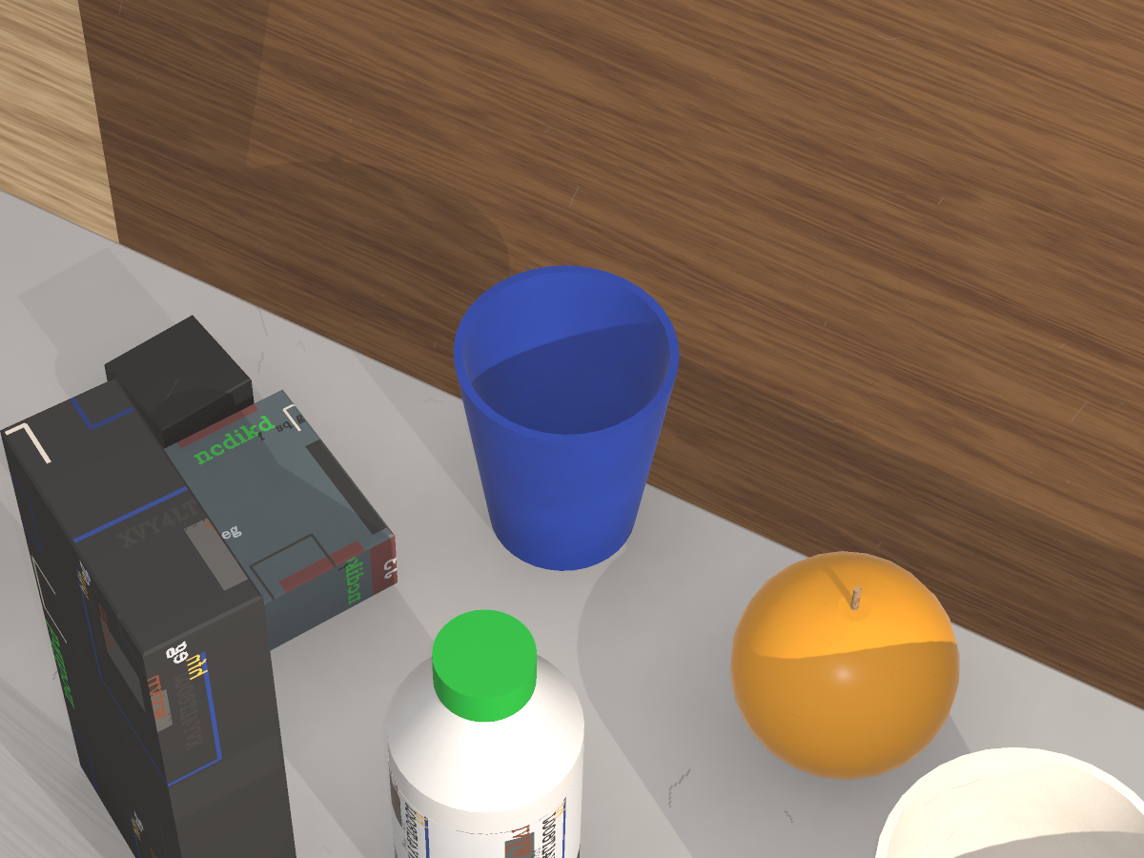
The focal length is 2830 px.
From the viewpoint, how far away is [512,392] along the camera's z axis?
3.209 ft

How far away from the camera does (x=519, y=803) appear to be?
0.823 m

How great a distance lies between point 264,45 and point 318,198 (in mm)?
99

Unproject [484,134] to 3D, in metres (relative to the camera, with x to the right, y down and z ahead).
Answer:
(-0.040, -0.136, 1.312)

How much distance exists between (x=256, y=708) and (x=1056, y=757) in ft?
0.754

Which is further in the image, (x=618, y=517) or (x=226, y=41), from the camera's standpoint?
(x=226, y=41)

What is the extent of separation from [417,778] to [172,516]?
0.116m

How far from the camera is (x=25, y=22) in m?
2.184

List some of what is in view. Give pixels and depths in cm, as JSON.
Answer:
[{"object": "bottle", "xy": [485, 747], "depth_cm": 81.5}]

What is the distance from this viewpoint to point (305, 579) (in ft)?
3.092

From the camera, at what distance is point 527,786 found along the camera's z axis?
2.698ft

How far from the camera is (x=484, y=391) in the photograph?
3.154 ft

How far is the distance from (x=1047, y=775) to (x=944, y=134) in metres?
0.402

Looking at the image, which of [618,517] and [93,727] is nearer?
[93,727]

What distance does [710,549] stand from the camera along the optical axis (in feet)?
3.244

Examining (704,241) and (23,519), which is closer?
(23,519)

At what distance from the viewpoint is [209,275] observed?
1.522 m

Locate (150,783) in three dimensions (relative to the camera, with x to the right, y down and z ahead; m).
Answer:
(-0.122, 0.103, 0.820)
